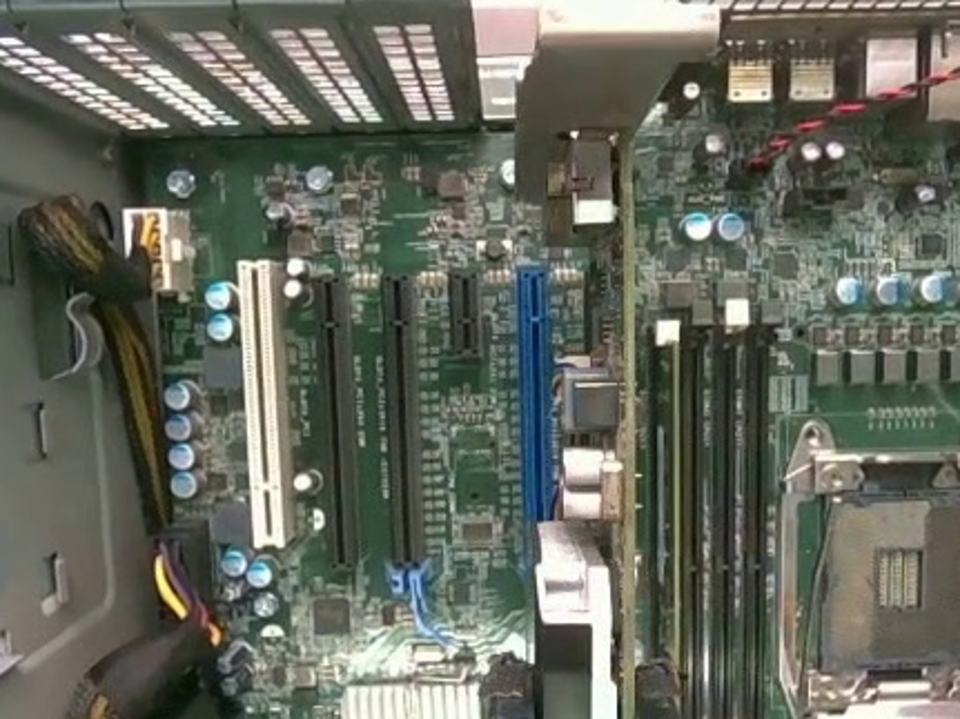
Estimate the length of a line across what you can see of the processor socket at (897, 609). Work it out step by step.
Real span ≈ 8.1 cm
Edge pixels: (897, 450), (897, 697)
Span in pixels = 697 - 450 = 247 px
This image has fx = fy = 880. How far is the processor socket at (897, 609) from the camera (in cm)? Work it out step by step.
Distance from the camera = focal length × real span / span in pixels = 880 × 8.1 / 247 = 28.9 cm
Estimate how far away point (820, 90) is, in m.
0.250
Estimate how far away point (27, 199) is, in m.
0.212
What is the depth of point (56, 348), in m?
0.222
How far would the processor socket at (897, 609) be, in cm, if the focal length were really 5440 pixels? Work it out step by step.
Distance from the camera = focal length × real span / span in pixels = 5440 × 8.1 / 247 = 178.4 cm
